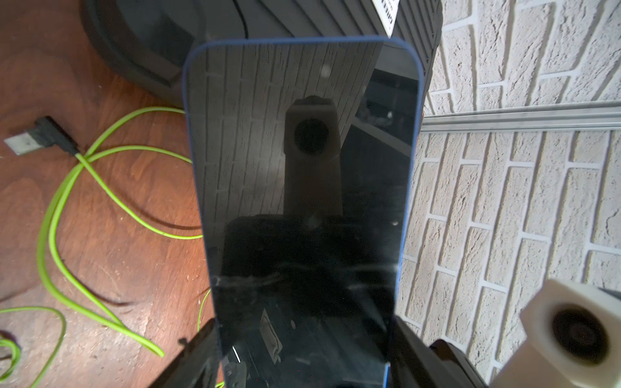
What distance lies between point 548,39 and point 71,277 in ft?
2.087

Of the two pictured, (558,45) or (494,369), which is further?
(494,369)

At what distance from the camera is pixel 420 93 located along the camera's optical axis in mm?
60

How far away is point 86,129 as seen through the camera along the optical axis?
0.127m

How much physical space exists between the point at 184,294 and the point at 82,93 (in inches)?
5.85

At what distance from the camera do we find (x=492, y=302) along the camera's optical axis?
18.53 inches

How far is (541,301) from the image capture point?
121mm

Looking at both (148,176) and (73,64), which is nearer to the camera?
(73,64)

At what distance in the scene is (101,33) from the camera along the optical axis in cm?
9.0

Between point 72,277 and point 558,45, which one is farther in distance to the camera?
point 558,45

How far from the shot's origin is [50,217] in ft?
0.400

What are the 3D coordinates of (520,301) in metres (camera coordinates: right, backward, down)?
(0.442, -0.446, 0.197)

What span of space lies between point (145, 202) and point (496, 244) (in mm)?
646

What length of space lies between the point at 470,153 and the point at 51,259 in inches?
28.91

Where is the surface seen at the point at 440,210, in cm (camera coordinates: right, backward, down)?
(35.5, -57.3, 2.8)

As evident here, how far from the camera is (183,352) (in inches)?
2.87

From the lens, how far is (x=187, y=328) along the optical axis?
192mm
